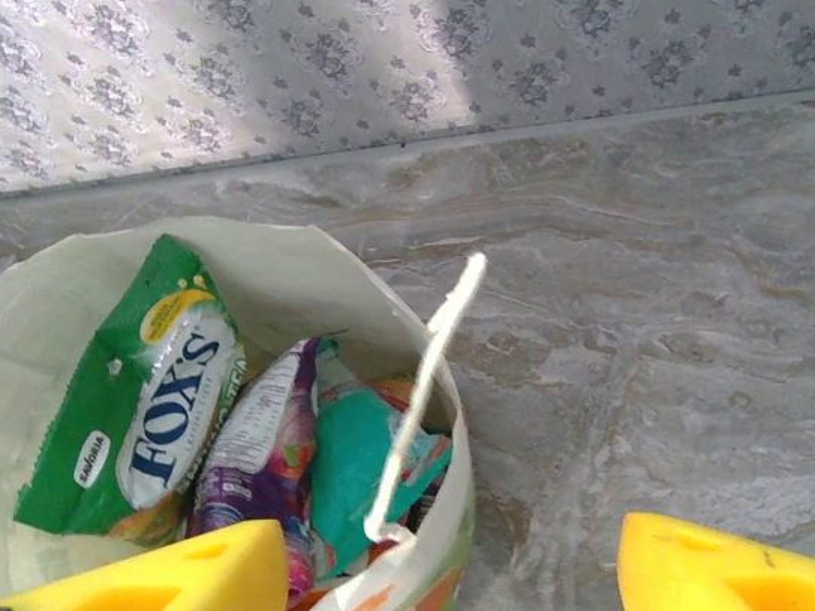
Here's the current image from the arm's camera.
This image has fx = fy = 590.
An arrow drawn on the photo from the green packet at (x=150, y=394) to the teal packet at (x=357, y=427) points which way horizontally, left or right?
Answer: right
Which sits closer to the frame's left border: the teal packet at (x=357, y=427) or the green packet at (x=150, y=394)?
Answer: the green packet
